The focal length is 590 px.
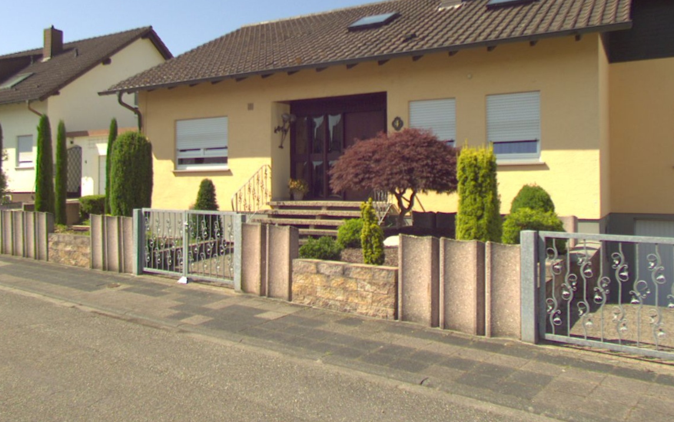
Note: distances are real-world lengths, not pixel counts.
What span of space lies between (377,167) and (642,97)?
7030 millimetres

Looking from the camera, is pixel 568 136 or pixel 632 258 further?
pixel 568 136

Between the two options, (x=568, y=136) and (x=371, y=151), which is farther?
(x=568, y=136)

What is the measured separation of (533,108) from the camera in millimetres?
11146

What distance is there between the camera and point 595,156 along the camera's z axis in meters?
10.7

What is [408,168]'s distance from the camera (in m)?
9.41

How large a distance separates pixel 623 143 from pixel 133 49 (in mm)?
22065

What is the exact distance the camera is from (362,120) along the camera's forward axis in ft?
44.8

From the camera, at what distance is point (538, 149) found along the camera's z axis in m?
11.2

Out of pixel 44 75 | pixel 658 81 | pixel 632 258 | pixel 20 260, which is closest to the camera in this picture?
pixel 632 258

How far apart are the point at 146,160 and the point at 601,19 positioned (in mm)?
8559

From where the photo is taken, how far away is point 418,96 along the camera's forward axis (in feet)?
39.7

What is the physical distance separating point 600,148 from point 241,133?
7676 mm

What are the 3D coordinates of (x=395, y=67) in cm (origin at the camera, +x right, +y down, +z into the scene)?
(121, -290, 1220)

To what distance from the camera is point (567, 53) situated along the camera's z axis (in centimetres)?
1077

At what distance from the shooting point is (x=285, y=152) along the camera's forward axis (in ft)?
47.0

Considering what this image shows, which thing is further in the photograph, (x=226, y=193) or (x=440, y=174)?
(x=226, y=193)

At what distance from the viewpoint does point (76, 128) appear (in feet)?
79.8

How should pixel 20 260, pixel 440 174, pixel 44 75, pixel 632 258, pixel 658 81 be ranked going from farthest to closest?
pixel 44 75 → pixel 658 81 → pixel 20 260 → pixel 440 174 → pixel 632 258

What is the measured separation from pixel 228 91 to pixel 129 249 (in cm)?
587

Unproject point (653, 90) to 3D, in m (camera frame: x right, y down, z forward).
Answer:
(6.69, -2.51, 13.00)

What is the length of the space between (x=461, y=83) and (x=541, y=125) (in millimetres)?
1696

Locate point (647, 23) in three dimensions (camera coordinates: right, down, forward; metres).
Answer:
(6.59, -3.90, 12.91)
